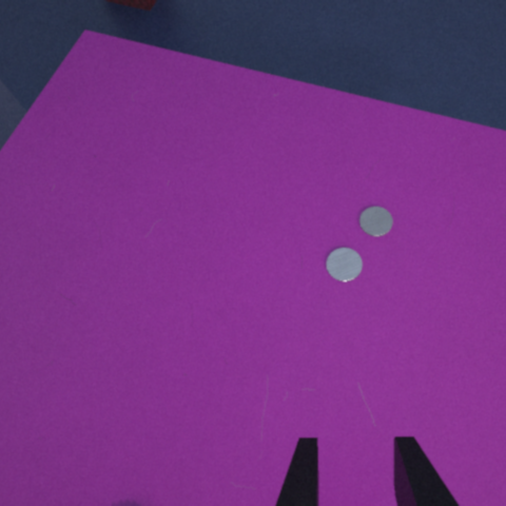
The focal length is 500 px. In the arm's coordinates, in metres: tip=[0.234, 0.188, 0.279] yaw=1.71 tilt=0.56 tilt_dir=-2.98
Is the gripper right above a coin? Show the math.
Coin: pixel (344, 265)
Going straight down, the gripper lands at: (341, 470)
Offset right in the picture: about 0.006 m
Offset up in the picture: about 0.135 m
Picture right, in the arm's axes = (cos(yaw), sin(yaw)) = (cos(1.71), sin(1.71)) = (-0.139, 0.990)
Picture up, in the arm's axes = (-sin(yaw), cos(yaw)) = (-0.990, -0.139)
Move = offset right * picture right + offset up * picture up = 0.006 * (-0.139, 0.990) + 0.135 * (-0.990, -0.139) = (-0.134, -0.013) m
Goal = tip + move = (0.234, 0.188) + (-0.134, -0.013) = (0.100, 0.175) m
Length of the move = sqrt((-0.134)^2 + (-0.013)^2) = 0.135 m
Lined up (within 0.02 m)? 0.135 >= 0.02, so no
